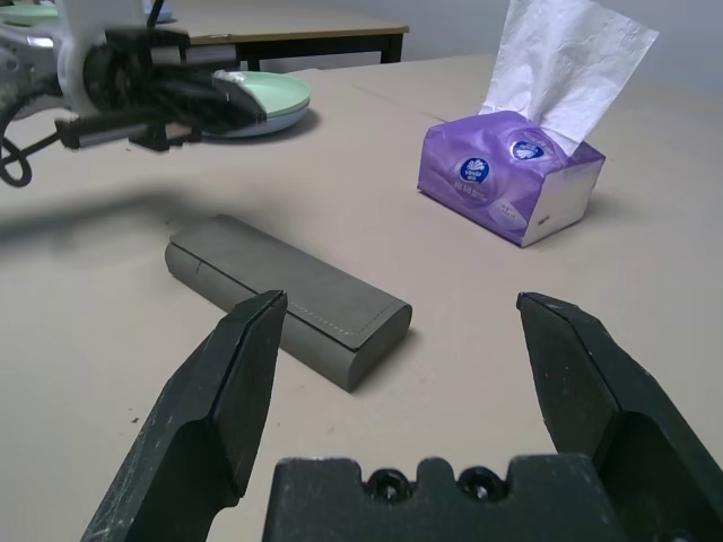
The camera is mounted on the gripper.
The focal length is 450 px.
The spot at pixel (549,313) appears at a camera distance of 106 millimetres.
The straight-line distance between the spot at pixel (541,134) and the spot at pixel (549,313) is 287 millimetres.
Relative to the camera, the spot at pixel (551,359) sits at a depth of 103 millimetres.
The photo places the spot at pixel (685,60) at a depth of 1164 millimetres.
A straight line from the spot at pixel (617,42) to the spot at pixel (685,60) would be 1137 millimetres long.
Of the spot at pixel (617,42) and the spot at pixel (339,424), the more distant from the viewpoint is the spot at pixel (617,42).
